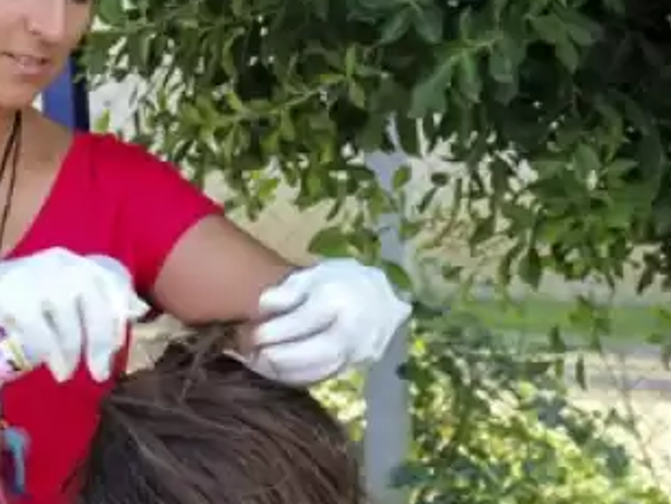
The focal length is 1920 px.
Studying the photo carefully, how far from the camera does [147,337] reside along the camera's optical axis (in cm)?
213

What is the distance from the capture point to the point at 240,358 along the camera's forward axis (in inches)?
60.2

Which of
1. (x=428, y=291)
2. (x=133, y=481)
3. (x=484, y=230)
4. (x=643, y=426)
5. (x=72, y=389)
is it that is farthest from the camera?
(x=643, y=426)

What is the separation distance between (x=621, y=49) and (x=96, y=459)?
0.82 m

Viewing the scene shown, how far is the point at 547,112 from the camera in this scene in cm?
199

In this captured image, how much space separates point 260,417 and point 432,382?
9.20 feet

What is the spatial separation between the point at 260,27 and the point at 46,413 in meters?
0.60

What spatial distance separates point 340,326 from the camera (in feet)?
5.11

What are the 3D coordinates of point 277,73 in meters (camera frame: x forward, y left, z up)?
(2.10, 0.06, 0.19)

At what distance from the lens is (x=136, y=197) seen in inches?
72.6

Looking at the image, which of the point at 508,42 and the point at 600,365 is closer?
the point at 508,42

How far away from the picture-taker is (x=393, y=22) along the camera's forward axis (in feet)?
6.07

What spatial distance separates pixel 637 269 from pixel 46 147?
117 cm

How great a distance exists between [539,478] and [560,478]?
2.7 inches

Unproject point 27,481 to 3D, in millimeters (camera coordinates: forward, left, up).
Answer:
(1705, 277, -205)

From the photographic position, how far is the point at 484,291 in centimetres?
555

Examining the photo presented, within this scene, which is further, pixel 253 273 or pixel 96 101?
pixel 96 101

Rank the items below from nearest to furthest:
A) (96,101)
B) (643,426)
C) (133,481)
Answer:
(133,481), (96,101), (643,426)

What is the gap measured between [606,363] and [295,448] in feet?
12.4

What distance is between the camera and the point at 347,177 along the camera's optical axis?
2.20 metres

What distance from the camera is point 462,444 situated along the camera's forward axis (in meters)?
4.24

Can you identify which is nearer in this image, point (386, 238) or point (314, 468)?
point (314, 468)

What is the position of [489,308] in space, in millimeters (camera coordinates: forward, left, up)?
(5126, -405, -151)
